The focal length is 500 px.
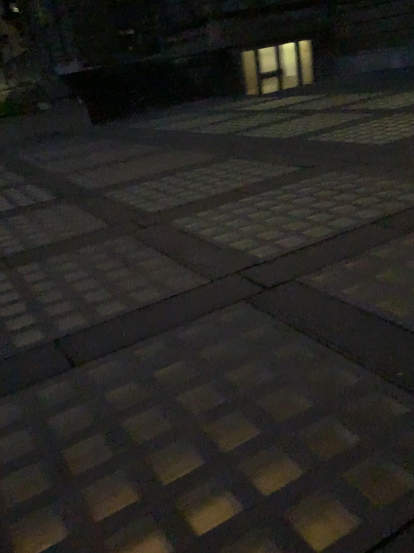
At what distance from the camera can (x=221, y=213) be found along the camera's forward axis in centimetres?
492

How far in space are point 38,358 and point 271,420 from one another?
1.43 metres

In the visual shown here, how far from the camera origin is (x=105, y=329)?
3077 mm

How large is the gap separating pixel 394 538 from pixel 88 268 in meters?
3.08

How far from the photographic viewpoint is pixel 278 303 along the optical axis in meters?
3.09

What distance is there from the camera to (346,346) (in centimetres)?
254

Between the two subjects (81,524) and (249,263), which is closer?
(81,524)

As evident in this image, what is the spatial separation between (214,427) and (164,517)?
47cm

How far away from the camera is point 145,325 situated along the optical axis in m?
3.07

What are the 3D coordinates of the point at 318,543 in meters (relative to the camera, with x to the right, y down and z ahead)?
(0.34, 0.82, 1.57)

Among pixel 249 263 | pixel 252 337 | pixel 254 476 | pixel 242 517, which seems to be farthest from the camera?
pixel 249 263

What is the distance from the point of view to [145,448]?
2083mm

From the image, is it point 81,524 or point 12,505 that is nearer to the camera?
point 81,524

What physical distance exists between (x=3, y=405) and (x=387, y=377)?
1.83 m

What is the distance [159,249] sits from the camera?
4.26 meters

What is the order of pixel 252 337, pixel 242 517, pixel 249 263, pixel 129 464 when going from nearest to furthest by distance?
pixel 242 517, pixel 129 464, pixel 252 337, pixel 249 263

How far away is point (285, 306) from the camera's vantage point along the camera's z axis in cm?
305

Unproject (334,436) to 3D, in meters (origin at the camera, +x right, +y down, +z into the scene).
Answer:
(0.51, 0.63, 2.01)

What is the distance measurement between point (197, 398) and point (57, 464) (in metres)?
0.66

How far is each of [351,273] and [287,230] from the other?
1.05m

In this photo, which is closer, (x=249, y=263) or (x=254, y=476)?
(x=254, y=476)

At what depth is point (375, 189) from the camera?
16.0ft

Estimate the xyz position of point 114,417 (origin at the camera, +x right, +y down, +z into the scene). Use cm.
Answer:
(-42, 64, 228)
